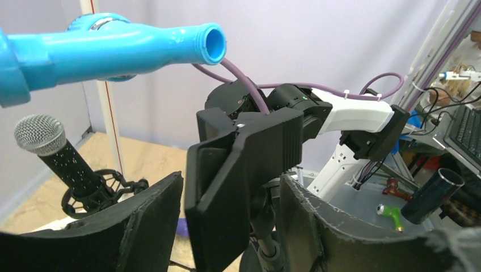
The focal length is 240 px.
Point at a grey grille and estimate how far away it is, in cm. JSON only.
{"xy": [39, 134], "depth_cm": 30.2}
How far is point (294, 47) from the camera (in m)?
0.695
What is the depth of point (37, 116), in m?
0.309
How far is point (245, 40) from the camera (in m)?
0.697
